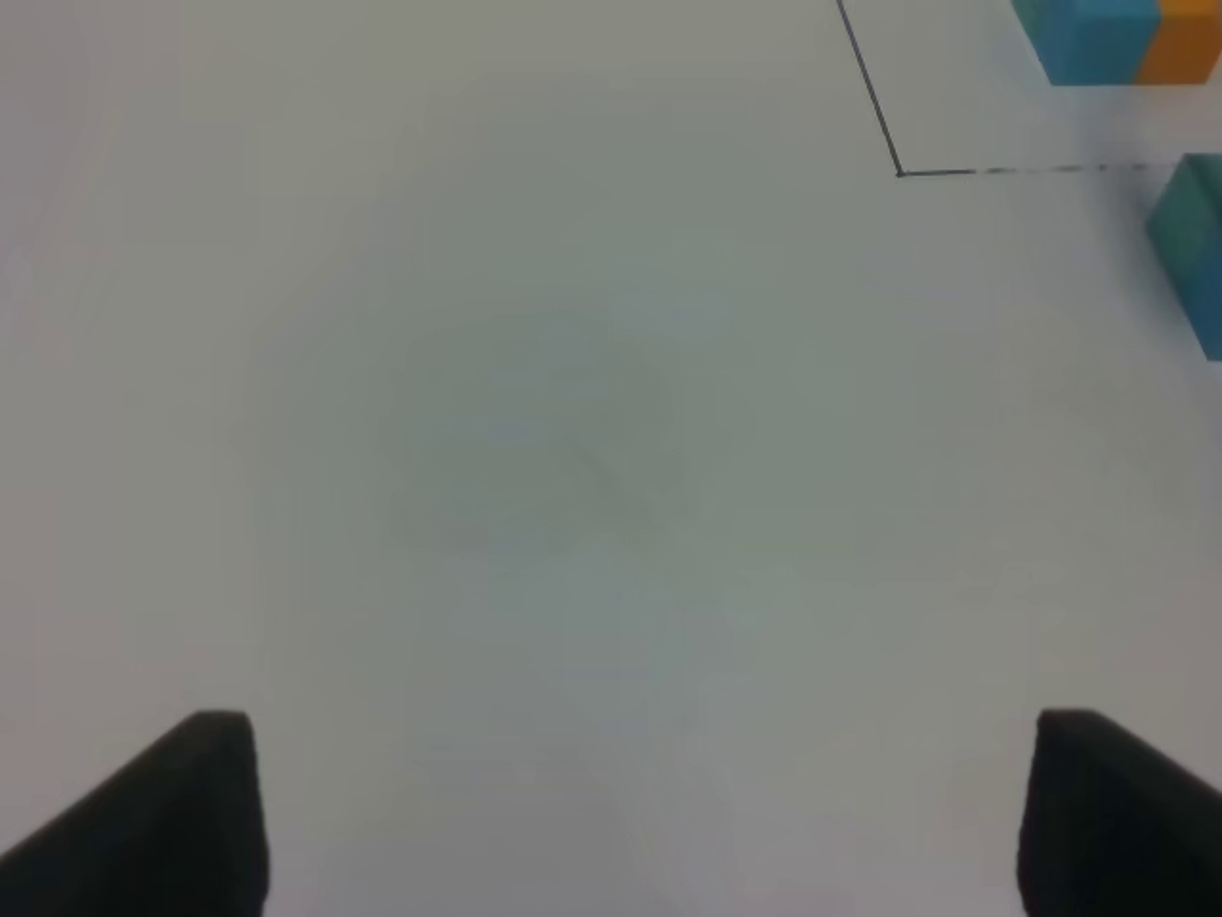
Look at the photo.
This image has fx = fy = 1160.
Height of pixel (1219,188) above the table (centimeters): 3.5
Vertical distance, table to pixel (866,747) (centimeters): 0.0
